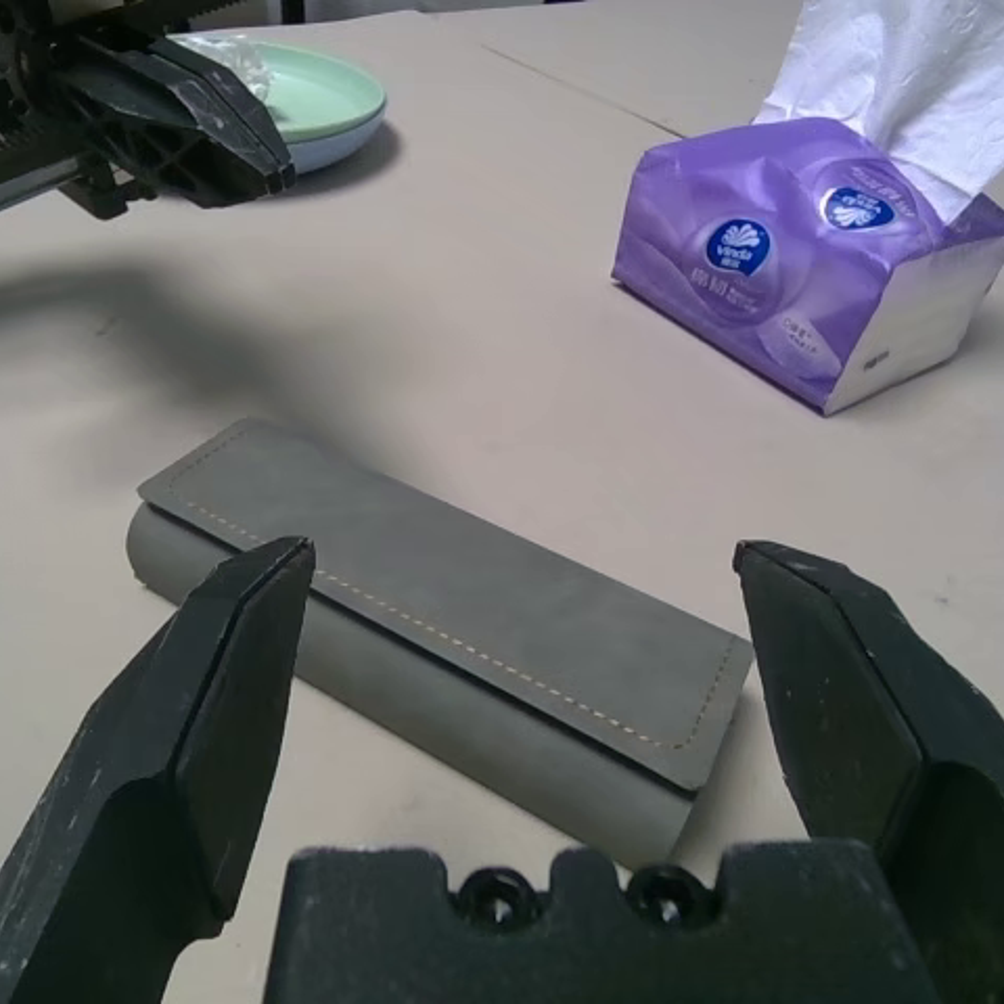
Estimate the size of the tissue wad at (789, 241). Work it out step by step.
True size ≈ 14.6 cm
Opposite edges: (642, 159), (960, 336)
Apparent size = √((960 − 642)² + (336 − 159)²) = 364 px
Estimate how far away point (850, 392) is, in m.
0.31
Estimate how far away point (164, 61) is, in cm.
19.4
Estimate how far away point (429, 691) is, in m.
0.19
